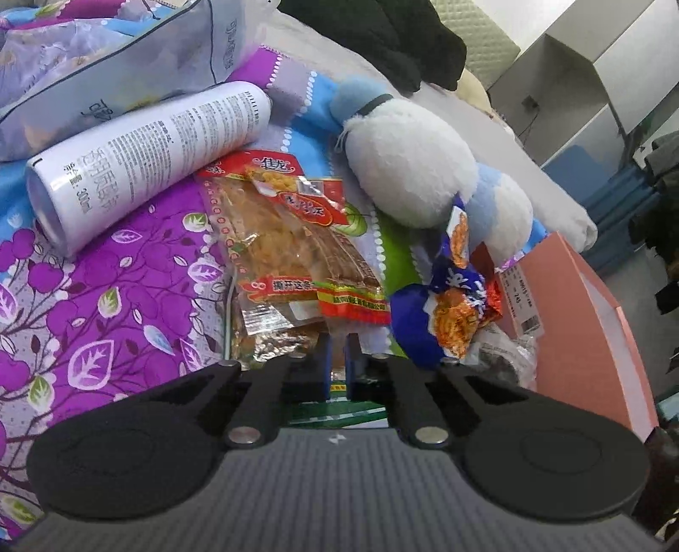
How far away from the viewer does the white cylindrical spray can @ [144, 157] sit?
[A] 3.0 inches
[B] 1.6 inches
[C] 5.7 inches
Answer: C
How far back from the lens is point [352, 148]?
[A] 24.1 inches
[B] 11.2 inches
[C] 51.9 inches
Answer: B
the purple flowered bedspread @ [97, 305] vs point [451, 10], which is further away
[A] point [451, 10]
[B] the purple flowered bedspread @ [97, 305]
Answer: A
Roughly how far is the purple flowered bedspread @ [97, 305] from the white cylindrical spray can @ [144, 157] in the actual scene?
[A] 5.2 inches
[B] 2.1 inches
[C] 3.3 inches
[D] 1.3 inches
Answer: C
